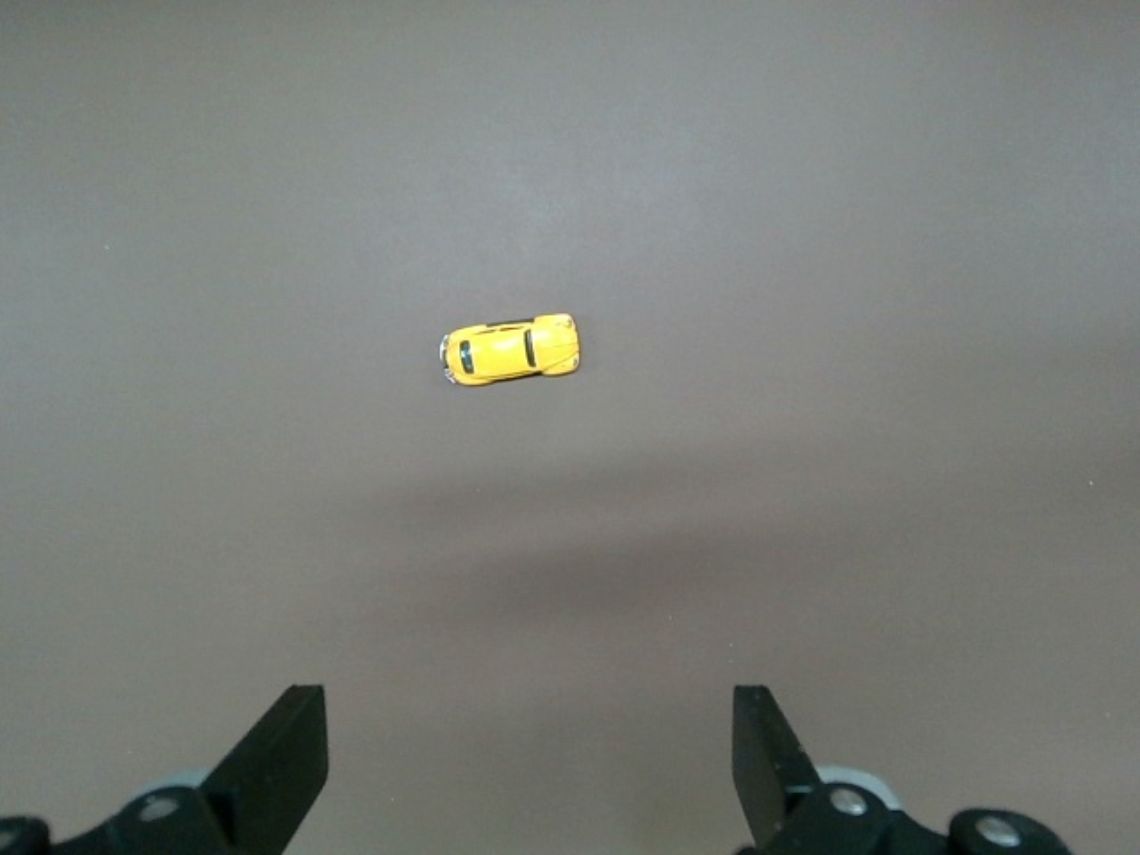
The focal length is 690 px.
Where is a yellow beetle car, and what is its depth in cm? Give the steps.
Location: (481, 355)
Endpoints: (440, 359), (578, 341)
Span in pixels = sqrt((578 - 440)**2 + (359 - 341)**2) = 139 px
Real span ~ 11.1 cm
Distance = focal length * real span / span in pixels = 690 * 11.1 / 139 = 55.1 cm
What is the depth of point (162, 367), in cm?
56.4
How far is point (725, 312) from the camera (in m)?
0.562
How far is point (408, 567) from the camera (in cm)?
59.6
